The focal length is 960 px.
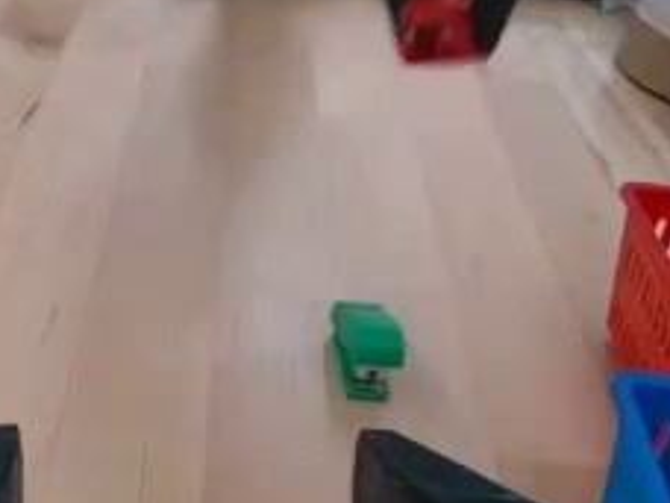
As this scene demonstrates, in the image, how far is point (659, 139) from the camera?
566mm

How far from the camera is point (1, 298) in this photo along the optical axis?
0.33 metres

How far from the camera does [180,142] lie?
46.0cm

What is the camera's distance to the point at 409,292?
1.285 feet

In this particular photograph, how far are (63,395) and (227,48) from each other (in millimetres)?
318

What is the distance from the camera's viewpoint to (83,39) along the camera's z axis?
0.54m

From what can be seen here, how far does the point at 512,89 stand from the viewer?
0.59 m

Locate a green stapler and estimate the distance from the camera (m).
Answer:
(365, 342), 0.336 m

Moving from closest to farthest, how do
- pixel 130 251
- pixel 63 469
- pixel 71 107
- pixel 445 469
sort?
pixel 445 469, pixel 63 469, pixel 130 251, pixel 71 107

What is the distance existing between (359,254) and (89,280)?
116 mm

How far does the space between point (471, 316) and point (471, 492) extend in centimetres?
29.9

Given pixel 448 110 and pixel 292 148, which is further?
pixel 448 110

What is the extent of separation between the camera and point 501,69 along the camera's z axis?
0.61m

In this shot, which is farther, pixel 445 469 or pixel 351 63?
pixel 351 63

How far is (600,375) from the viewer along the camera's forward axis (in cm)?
37.4

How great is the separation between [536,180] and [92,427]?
0.928ft

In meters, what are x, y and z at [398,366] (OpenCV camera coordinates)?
(0.020, 0.039, 0.337)

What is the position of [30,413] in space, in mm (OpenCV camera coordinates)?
(-96, 51, 288)
